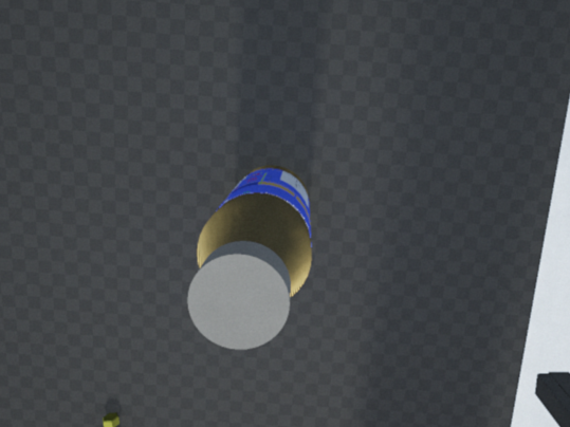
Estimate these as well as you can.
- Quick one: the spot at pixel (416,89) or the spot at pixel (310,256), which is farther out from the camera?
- The spot at pixel (416,89)
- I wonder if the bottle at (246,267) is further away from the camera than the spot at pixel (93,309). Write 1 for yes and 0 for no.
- 0
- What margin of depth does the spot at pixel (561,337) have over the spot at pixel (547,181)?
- 26.3 in
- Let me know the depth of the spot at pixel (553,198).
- 34.1 in
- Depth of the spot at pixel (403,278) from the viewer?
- 11.1 in
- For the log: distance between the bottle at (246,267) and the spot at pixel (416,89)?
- 6.8 in
